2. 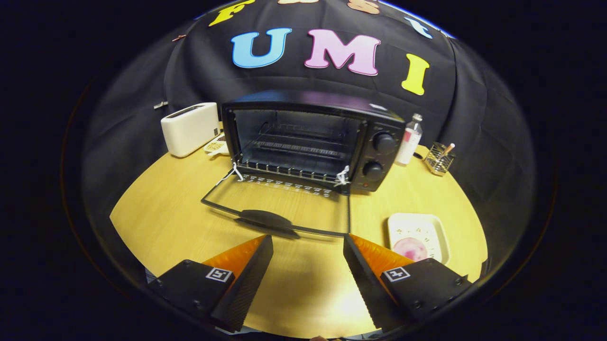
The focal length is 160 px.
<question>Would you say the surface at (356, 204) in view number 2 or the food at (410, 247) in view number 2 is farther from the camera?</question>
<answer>surface at (356, 204) in view number 2</answer>
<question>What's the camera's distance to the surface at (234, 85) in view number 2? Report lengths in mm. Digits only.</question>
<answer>595</answer>
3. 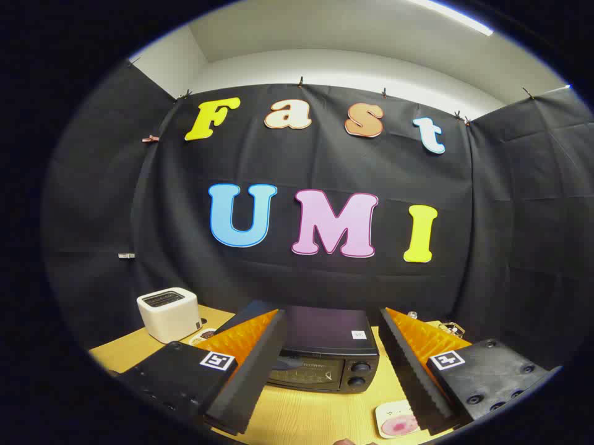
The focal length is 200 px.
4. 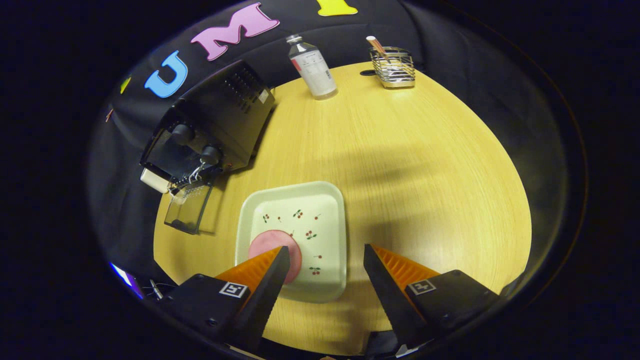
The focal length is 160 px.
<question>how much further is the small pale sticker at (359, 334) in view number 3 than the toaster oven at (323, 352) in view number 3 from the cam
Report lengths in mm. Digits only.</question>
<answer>62</answer>
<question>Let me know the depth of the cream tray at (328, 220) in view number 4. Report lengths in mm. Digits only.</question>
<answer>186</answer>
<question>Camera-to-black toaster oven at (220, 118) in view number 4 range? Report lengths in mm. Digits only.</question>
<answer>195</answer>
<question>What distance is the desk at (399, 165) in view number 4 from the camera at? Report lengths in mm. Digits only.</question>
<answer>183</answer>
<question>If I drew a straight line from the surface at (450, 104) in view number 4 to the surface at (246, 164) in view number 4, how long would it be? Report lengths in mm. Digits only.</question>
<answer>396</answer>
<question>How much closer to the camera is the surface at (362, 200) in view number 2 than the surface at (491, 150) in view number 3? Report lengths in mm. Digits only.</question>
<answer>396</answer>
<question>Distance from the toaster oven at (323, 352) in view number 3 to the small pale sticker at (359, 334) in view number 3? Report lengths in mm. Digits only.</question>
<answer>106</answer>
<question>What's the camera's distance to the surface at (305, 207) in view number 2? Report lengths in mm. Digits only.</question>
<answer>302</answer>
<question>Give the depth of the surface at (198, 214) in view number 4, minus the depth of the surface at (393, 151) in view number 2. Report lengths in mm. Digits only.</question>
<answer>59</answer>
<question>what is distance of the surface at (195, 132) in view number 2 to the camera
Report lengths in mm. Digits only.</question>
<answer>397</answer>
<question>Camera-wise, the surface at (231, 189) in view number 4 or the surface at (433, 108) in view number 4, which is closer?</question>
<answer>surface at (433, 108) in view number 4</answer>
